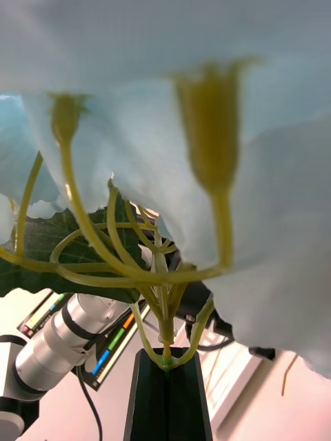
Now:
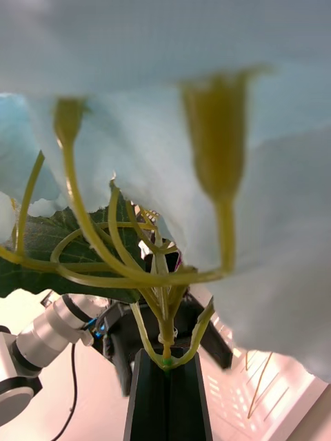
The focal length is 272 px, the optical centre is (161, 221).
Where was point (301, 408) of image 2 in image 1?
[236, 391]
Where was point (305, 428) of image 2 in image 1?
[240, 407]
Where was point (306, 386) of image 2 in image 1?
[239, 374]
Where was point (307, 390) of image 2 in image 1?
[239, 376]
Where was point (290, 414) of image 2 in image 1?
[228, 396]
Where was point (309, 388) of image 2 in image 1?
[241, 375]
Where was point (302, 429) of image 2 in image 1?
[238, 408]
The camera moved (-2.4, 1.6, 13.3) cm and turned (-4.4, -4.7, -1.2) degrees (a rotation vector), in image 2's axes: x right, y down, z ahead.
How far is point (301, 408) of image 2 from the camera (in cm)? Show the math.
Match in image 1: (236, 391)
Lens distortion: small
Corrected for the turn = (236, 391) rotated by (4.4, 4.7, 1.2) degrees = (253, 369)
Disparity in x = 253 - 301 = -48 px
Pixels from centre = 253 - 161 = 92 px
Depth = (focal length × move right - pixels from centre × move ahead) / disparity = (272 × (-2.4) - 92 × 13.3) / (-48) = (-652.8 - 1223.6) / (-48) = -1876.4 / (-48) = 39.1 cm
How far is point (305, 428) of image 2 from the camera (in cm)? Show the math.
Match in image 1: (240, 407)
Lens distortion: too large to triangulate
Estimated depth ≈ 39.8 cm
